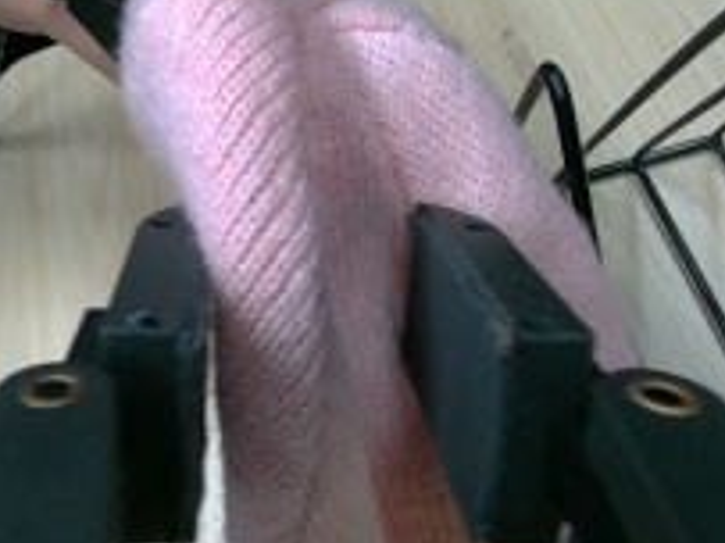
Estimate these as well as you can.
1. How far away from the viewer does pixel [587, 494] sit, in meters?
Approx. 0.078 meters.
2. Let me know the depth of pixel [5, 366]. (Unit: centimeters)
Approx. 34.2 centimeters.
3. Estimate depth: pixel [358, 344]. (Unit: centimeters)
Approx. 10.6 centimeters.
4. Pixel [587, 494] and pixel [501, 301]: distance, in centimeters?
Approx. 1.9 centimeters.
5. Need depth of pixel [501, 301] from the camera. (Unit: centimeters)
Approx. 8.2 centimeters.
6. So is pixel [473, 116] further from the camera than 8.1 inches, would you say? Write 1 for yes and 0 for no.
0
